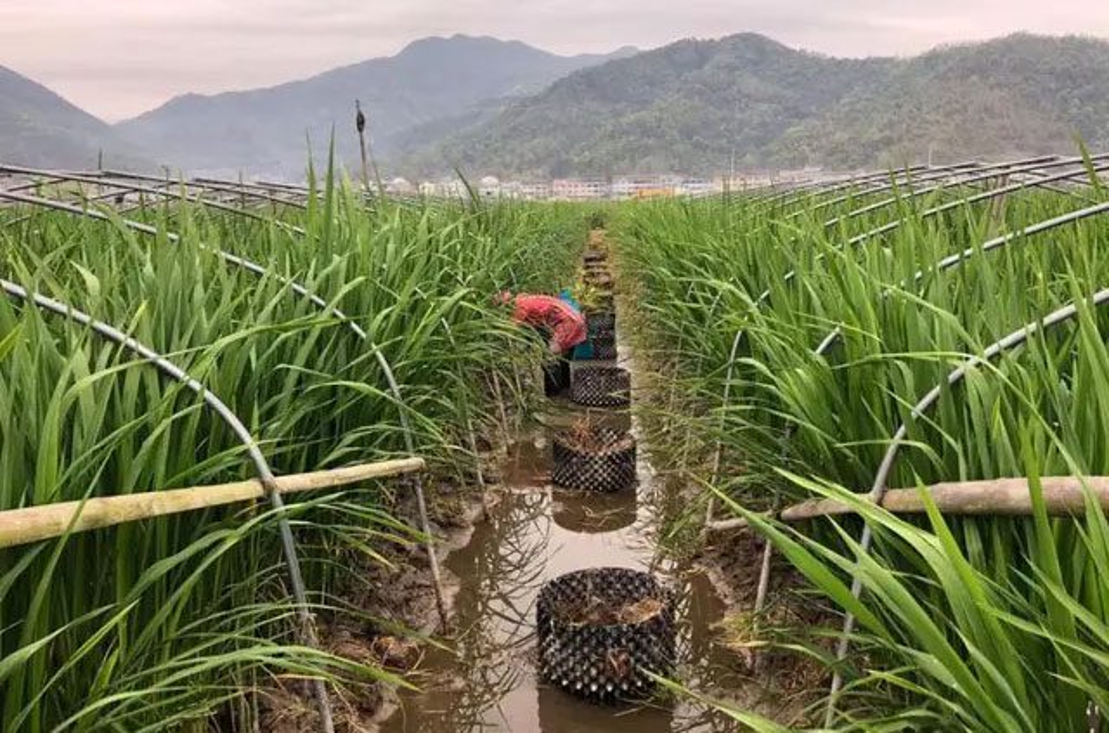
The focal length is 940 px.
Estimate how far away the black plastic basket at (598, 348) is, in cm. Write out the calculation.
Endpoints: (579, 348), (617, 348)
True size ~ 30.9 cm
Size in the image = 617 - 579 = 38 px
Depth = focal length * true size / size in the image = 940 * 30.9 / 38 = 764.4 cm
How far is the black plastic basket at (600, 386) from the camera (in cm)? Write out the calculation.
Endpoints: (569, 387), (630, 387)
True size ~ 40.2 cm
Size in the image = 630 - 569 = 61 px
Depth = focal length * true size / size in the image = 940 * 40.2 / 61 = 619.5 cm
